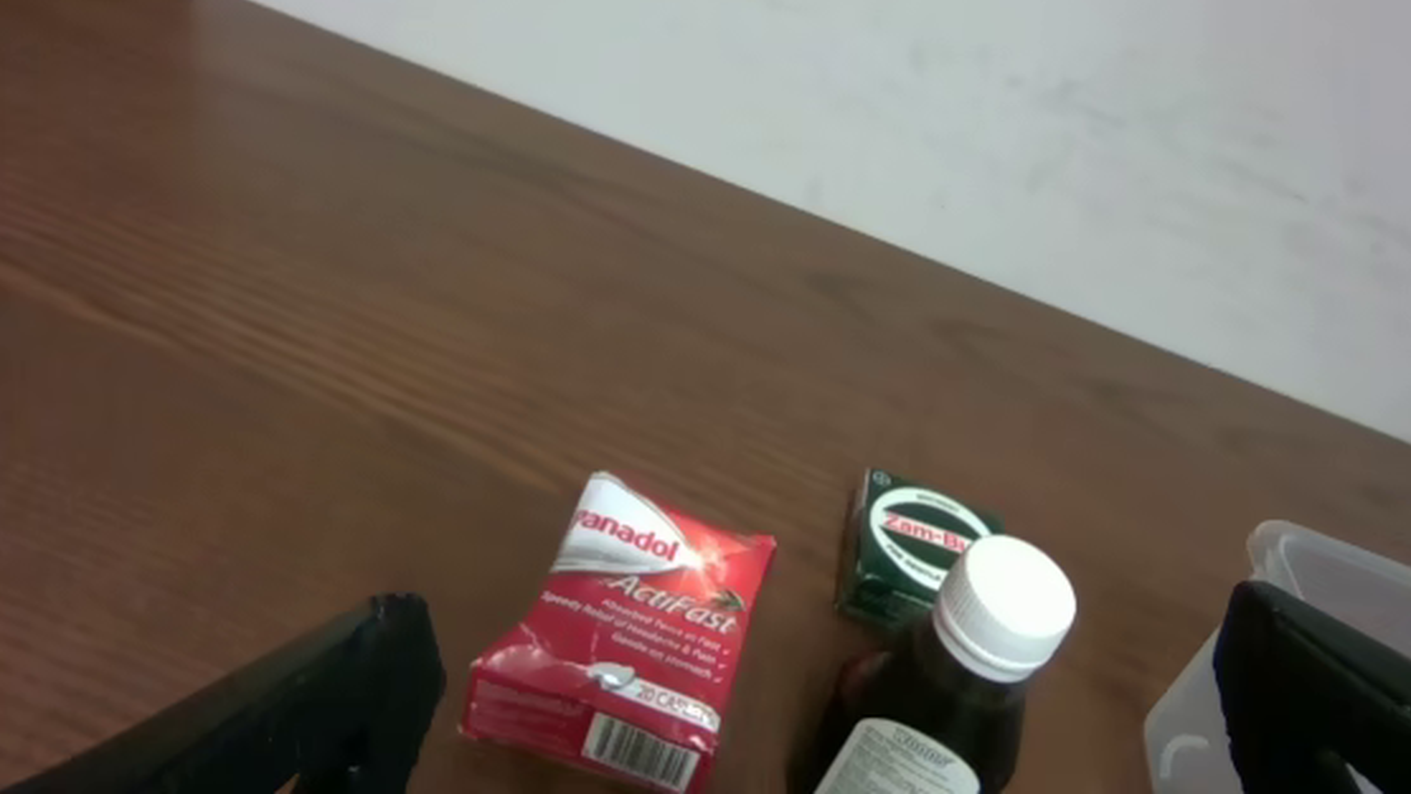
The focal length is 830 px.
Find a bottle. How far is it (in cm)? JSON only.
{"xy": [930, 703], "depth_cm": 20.4}
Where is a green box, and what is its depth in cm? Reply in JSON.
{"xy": [912, 531], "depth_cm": 33.2}
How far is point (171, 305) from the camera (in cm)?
34.0
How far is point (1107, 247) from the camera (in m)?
0.607
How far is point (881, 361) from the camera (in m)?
0.484
